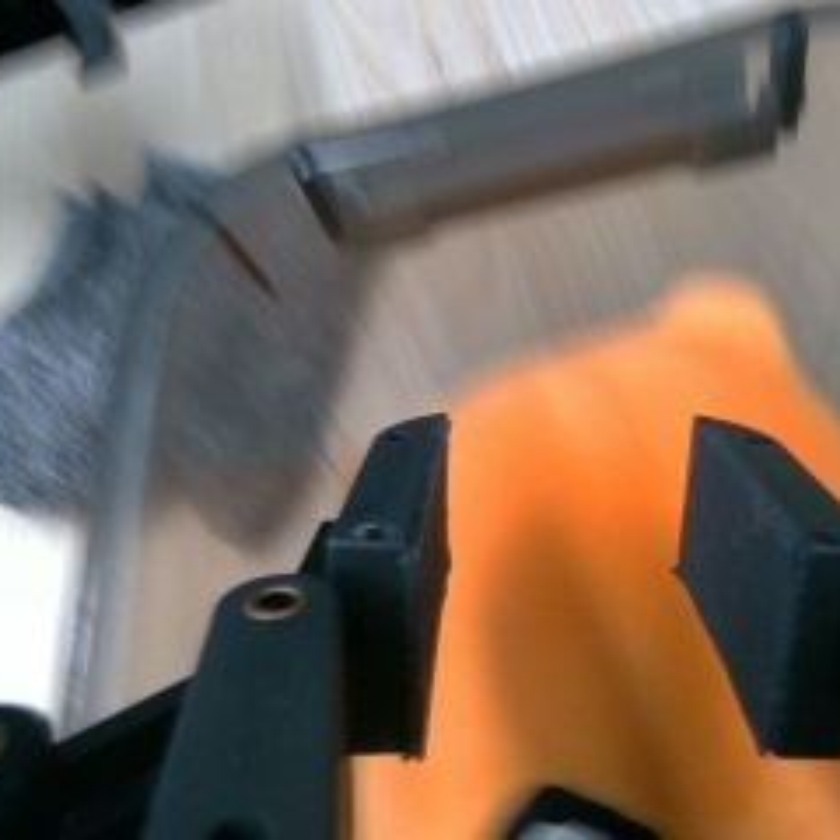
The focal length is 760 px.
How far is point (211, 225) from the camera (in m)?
0.144
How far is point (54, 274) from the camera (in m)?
0.296
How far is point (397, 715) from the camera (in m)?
0.076
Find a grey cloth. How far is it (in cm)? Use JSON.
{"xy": [26, 418], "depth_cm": 26.4}
